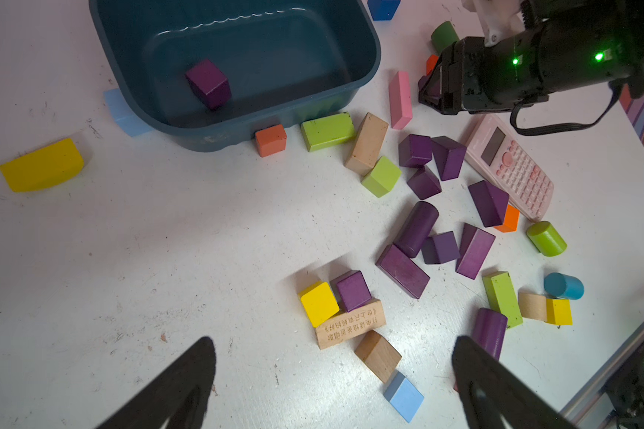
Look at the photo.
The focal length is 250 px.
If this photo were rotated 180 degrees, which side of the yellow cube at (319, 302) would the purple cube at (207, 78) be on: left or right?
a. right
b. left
a.
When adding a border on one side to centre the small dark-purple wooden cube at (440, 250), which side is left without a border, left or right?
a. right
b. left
b.
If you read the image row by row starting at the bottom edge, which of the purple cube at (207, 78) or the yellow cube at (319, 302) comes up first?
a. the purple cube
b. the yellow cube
b.
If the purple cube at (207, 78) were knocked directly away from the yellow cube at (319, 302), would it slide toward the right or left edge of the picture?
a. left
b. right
a.
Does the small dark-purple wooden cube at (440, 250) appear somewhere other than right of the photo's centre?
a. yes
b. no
b.
